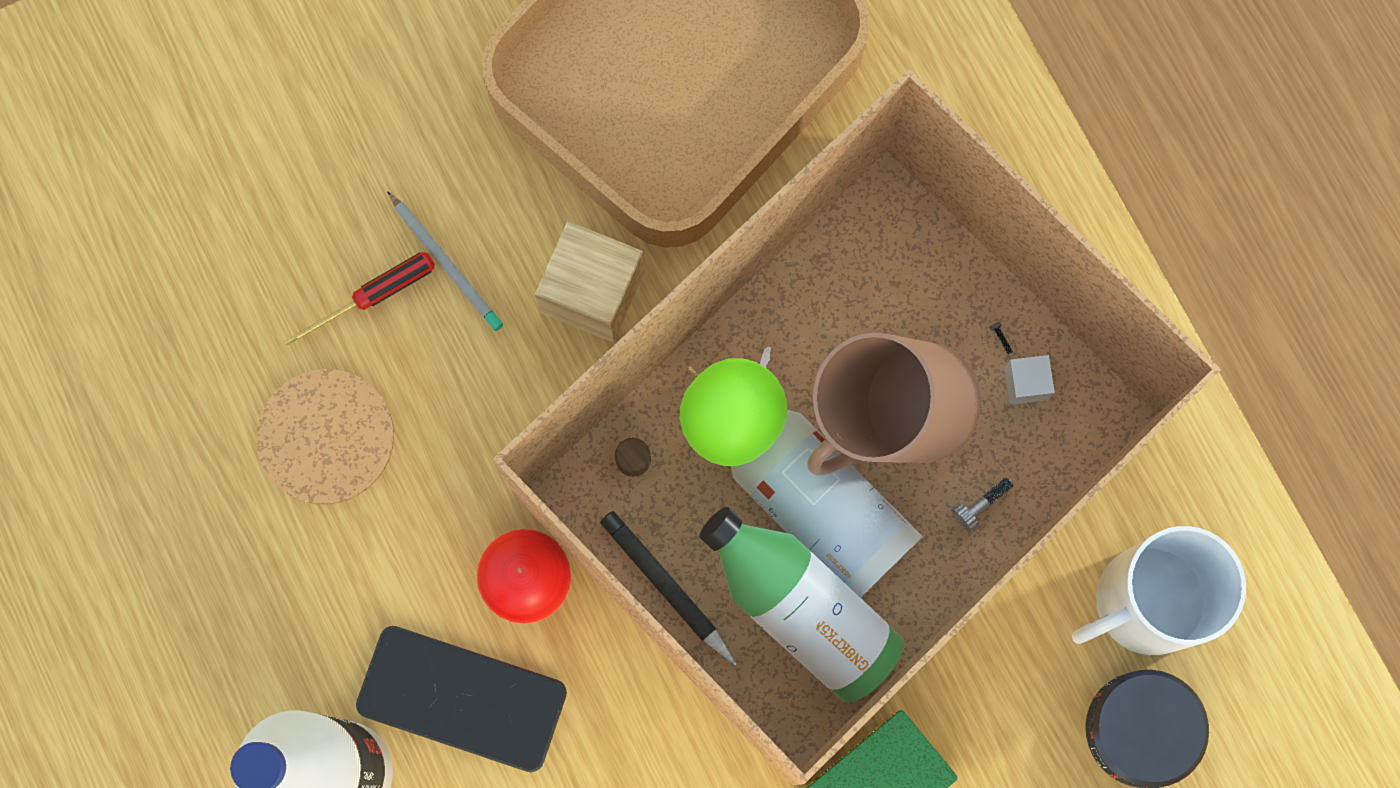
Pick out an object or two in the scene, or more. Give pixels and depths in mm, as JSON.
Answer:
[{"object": "coaster", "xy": [325, 436], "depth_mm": 1538}, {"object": "bottle", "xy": [827, 508], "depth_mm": 1460}]

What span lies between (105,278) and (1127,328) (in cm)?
77.6

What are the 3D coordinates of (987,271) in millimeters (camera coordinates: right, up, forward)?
(223, 95, 1566)

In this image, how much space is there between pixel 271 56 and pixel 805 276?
457mm

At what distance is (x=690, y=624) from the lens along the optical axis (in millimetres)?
1501

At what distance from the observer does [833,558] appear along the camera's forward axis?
4.806ft

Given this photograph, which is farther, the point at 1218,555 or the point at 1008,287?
the point at 1008,287

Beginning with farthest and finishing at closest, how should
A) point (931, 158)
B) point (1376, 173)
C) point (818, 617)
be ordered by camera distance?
point (1376, 173) > point (931, 158) > point (818, 617)

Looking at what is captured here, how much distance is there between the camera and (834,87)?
5.154 feet

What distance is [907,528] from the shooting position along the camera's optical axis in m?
1.471

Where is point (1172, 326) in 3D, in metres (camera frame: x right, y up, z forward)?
(0.324, 0.046, 1.387)

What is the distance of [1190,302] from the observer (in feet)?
7.386

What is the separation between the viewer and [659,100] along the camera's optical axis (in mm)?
1592

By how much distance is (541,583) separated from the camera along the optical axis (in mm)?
1460

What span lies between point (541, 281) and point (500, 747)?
34.5cm

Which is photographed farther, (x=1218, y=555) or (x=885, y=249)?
(x=885, y=249)

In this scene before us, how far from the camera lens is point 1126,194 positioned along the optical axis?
7.465 ft

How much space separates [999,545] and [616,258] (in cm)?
36.0
